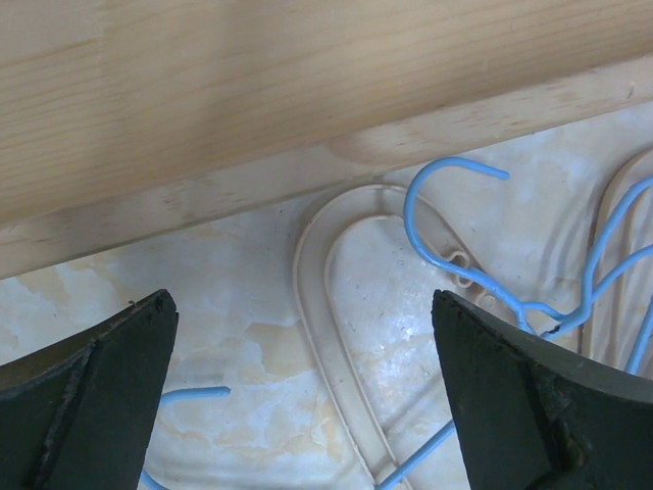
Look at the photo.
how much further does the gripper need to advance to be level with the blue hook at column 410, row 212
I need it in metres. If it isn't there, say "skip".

Around 0.048 m

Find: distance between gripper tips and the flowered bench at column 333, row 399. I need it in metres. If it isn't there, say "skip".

skip

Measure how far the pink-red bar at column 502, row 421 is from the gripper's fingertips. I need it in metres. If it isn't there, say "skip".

skip

